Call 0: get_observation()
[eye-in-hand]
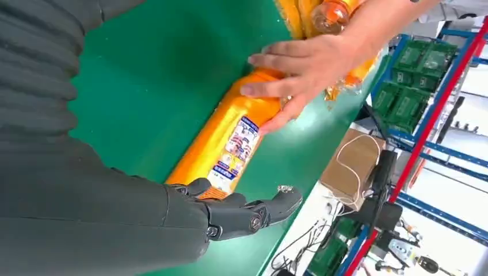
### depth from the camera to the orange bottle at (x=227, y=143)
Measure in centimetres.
32.2 centimetres

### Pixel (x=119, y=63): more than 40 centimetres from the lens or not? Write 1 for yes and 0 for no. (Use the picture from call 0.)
0

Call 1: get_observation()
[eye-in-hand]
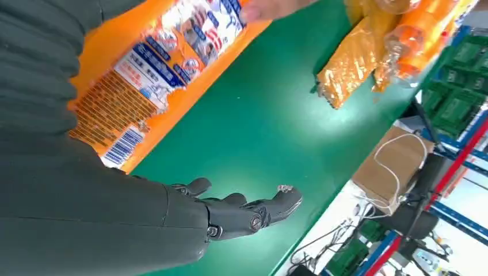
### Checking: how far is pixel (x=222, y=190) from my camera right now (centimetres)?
37.6 centimetres

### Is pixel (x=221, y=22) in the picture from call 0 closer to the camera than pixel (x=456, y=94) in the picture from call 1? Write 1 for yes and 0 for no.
1

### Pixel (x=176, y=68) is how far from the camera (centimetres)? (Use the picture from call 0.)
28.2 centimetres

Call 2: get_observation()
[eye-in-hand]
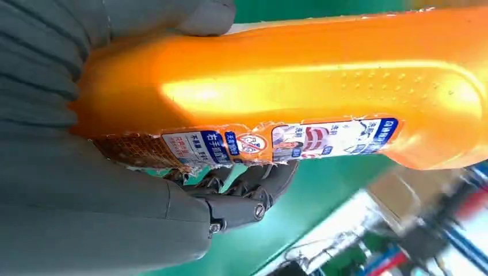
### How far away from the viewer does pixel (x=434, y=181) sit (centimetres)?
60.2 centimetres

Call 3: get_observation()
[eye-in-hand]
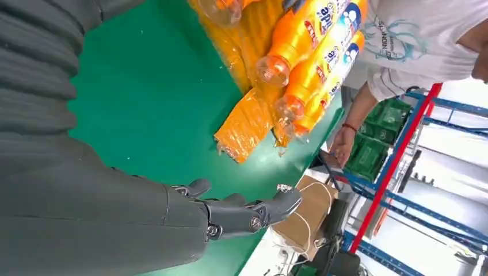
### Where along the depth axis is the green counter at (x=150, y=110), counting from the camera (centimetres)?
31.9 centimetres

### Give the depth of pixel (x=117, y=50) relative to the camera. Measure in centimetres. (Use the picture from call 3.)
26.5 centimetres

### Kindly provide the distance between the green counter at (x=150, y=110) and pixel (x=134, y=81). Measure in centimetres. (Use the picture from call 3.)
4.3 centimetres

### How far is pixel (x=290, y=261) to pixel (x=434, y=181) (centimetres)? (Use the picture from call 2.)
46.3 centimetres

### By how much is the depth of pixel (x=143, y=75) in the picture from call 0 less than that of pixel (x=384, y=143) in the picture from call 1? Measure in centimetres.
45.8 centimetres

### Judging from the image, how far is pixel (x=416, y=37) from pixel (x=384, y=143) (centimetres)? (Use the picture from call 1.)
38.8 centimetres

